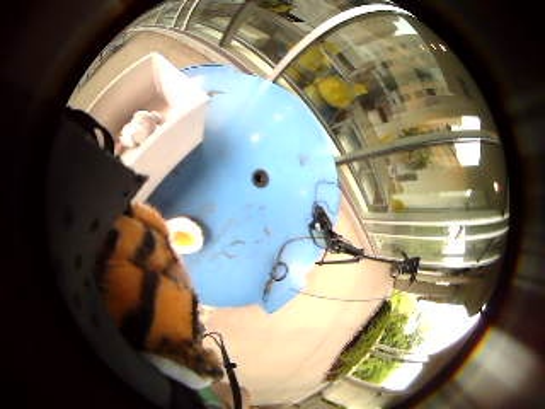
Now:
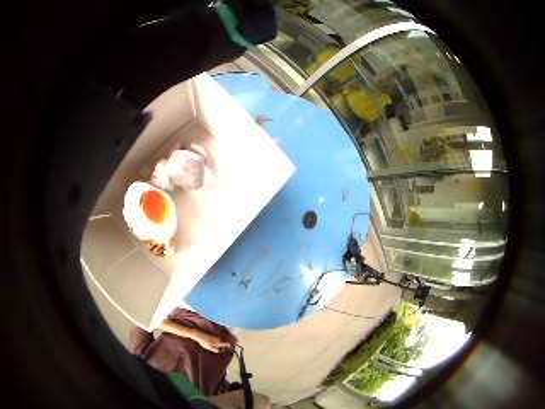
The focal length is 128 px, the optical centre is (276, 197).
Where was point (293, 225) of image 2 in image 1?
[241, 183]
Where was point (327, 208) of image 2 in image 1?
[282, 170]
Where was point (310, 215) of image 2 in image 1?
[260, 174]
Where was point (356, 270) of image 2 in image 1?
[325, 238]
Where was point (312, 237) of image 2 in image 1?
[265, 198]
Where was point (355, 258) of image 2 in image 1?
[319, 223]
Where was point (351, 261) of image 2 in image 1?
[316, 228]
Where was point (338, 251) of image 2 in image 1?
[300, 218]
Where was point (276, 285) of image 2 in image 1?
[227, 249]
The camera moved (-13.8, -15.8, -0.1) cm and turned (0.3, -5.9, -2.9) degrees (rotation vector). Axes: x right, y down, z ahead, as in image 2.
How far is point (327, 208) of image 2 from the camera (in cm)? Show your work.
Match in image 1: (282, 170)
Lens distortion: small
Without the rotation = (282, 170) rotated by (-0.3, 5.9, 2.9) degrees = (297, 171)
Parallax in y = 171 - 208 = -37 px
Pixels from centre = 171 - 197 = -26 px
Depth = (focal length · move down - pixels from centre · move ahead) / parallax = (128 · (-15.8) - (-26) · (-0.1)) / (-37) = (-2022.4 - 2.6) / (-37) = -2025 / (-37) = 54.7 cm
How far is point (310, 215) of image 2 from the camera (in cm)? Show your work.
Match in image 1: (260, 174)
Lens distortion: small
Without the rotation = (260, 174) rotated by (-0.3, 5.9, 2.9) degrees = (274, 174)
Parallax in y = 174 - 215 = -41 px
Pixels from centre = 174 - 197 = -23 px
Depth = (focal length · move down - pixels from centre · move ahead) / parallax = (128 · (-15.8) - (-23) · (-0.1)) / (-41) = (-2022.4 - 2.3) / (-41) = -2024.7 / (-41) = 49.4 cm
